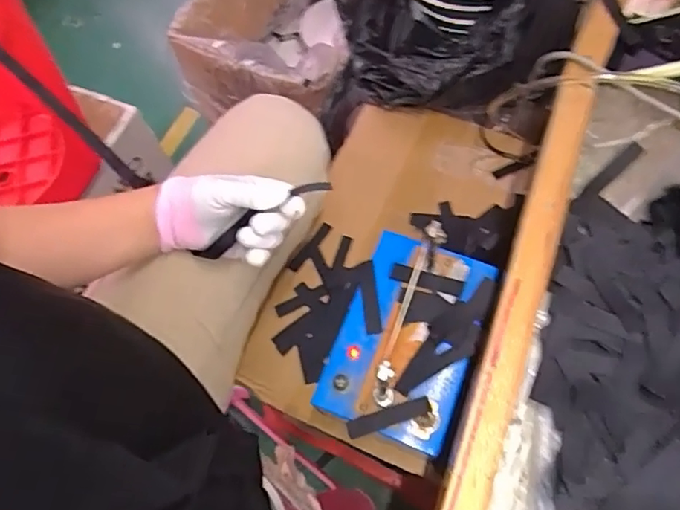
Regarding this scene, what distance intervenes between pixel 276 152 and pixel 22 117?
0.688 meters

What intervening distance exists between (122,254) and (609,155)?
434 mm

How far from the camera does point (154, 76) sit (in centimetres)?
155.9

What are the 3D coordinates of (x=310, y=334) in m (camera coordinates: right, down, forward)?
(-0.033, 0.088, 0.625)

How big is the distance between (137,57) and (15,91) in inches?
24.97

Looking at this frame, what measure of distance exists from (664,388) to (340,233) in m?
0.386

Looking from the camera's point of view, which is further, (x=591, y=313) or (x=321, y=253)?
(x=321, y=253)

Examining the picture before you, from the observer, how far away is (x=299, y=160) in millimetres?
578

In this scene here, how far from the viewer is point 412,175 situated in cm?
69.2

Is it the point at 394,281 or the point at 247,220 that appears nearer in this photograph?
the point at 247,220

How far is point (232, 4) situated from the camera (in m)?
1.141

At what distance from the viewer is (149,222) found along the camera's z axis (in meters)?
0.476

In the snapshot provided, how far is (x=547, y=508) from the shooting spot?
35.6 centimetres

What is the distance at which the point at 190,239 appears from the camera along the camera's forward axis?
0.491m

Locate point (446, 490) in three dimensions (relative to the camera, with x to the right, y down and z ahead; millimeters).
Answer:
(69, 152, 363)

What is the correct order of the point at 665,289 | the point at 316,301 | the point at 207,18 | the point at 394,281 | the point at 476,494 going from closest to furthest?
the point at 476,494 < the point at 665,289 < the point at 394,281 < the point at 316,301 < the point at 207,18

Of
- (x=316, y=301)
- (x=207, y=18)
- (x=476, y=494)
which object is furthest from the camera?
(x=207, y=18)

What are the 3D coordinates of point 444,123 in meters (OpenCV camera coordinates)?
(0.143, -0.180, 0.725)

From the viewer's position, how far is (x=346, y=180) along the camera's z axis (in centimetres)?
68.9

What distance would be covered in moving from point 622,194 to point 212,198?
344 millimetres

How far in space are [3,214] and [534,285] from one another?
0.416 metres

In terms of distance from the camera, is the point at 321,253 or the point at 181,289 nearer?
the point at 181,289

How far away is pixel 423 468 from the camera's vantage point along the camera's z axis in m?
0.555
